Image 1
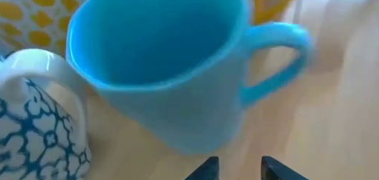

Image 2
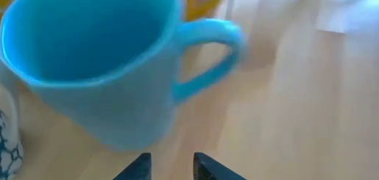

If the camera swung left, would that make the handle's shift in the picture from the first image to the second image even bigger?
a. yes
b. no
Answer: b.
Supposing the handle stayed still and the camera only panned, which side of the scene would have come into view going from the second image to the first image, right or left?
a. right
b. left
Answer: b.
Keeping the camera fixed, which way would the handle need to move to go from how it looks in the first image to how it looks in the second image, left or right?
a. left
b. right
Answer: a.
